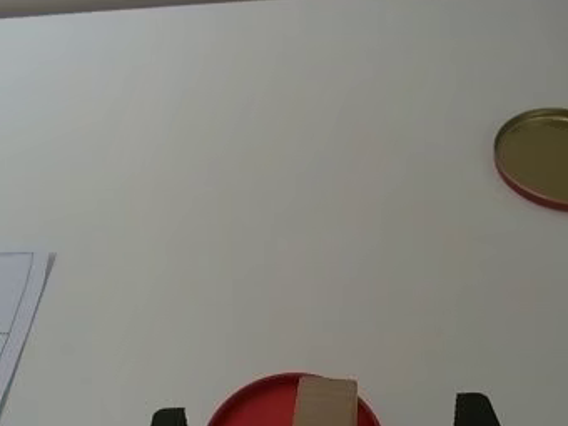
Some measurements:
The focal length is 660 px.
[request] Find a gold round lid and give the pixel. Format: JSON
[reply] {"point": [567, 156]}
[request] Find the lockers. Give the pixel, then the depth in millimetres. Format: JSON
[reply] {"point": null, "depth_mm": null}
